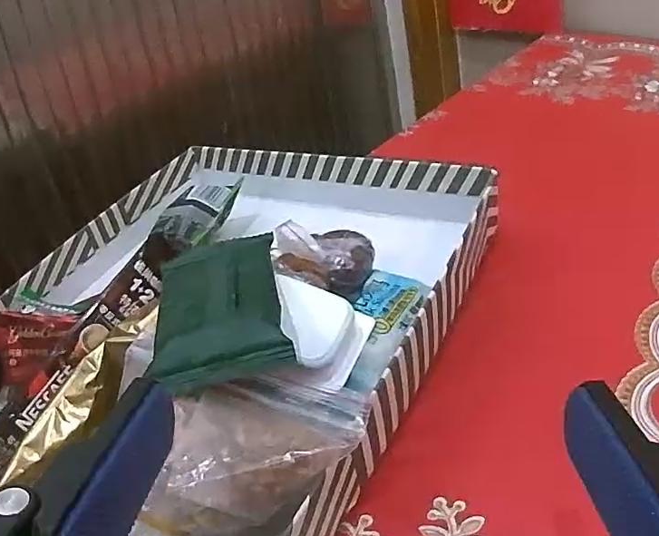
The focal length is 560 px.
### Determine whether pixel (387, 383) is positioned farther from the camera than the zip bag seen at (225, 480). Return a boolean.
true

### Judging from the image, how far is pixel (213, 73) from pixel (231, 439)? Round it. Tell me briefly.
~47 centimetres

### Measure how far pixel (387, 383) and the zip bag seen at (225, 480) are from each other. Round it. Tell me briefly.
Straight line: 7 centimetres.

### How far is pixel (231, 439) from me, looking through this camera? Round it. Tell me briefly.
The depth is 16 centimetres.

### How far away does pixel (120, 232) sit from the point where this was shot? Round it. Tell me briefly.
Around 35 centimetres.

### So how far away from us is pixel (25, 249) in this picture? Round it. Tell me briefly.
44 centimetres or so.

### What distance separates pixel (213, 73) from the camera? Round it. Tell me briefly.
Roughly 55 centimetres.

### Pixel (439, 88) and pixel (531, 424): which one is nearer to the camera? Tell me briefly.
Pixel (531, 424) is nearer the lens.

